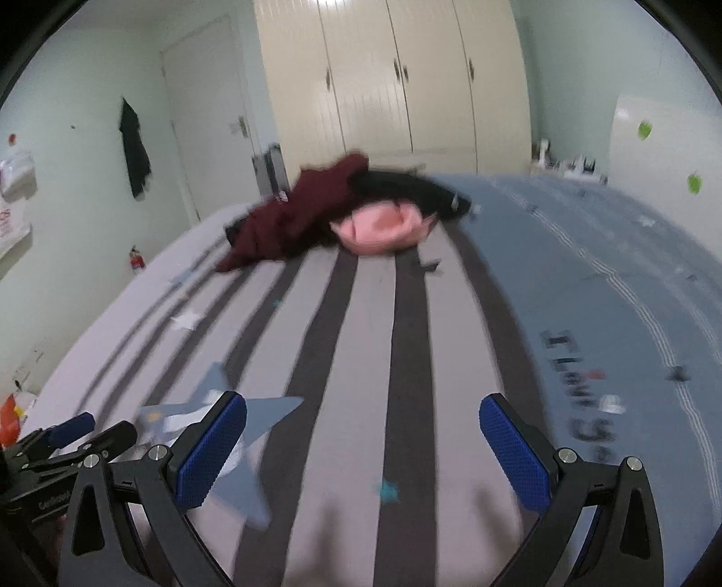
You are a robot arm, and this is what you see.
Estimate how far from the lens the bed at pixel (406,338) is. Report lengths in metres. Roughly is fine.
0.28 metres
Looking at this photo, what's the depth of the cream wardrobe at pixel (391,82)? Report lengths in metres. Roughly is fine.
1.20 metres
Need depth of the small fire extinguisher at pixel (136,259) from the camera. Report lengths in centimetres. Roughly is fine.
157 centimetres
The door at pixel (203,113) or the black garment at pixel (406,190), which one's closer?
the black garment
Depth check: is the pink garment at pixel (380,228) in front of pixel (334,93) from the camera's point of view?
yes
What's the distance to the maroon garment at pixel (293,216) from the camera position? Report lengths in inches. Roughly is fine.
20 inches
